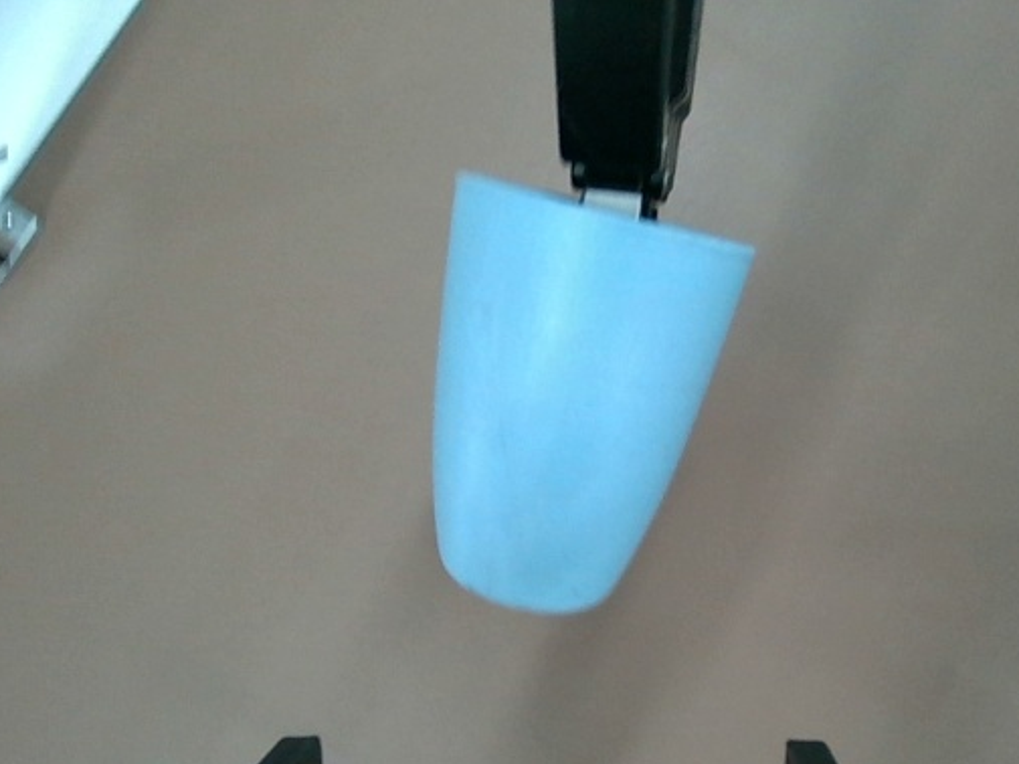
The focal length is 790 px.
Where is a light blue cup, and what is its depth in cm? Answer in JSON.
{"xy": [585, 312], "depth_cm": 25.5}
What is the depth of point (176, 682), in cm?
59.5
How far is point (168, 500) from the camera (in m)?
0.607
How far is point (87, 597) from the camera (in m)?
0.598
